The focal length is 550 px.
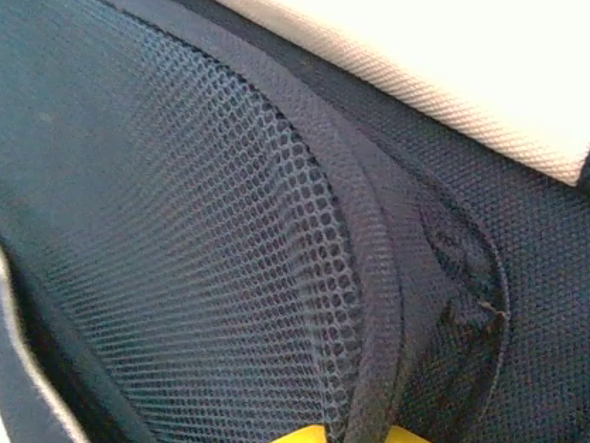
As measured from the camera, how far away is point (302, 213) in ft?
0.28

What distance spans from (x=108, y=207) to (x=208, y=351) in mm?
44

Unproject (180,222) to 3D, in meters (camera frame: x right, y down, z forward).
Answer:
(-0.023, 0.000, 0.116)

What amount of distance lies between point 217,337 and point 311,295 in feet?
0.12

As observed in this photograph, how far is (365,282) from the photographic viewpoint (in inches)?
3.16

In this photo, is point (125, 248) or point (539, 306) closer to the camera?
point (539, 306)

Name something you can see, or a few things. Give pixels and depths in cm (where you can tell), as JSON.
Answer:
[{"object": "backpack", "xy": [542, 269], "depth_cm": 9.5}, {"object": "mesh side pocket", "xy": [174, 225]}]

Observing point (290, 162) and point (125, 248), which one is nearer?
point (290, 162)

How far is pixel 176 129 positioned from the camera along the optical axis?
113mm

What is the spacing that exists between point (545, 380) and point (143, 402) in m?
0.09

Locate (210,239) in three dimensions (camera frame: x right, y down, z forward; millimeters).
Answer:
(-16, 4, 110)

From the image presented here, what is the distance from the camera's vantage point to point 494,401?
97 mm

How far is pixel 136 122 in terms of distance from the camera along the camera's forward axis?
12.2 centimetres

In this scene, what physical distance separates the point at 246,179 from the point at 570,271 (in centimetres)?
5.9

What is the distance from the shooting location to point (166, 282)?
0.400 ft

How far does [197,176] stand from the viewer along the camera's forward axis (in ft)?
0.36

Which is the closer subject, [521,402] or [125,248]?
[521,402]

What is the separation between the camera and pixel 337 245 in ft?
0.27
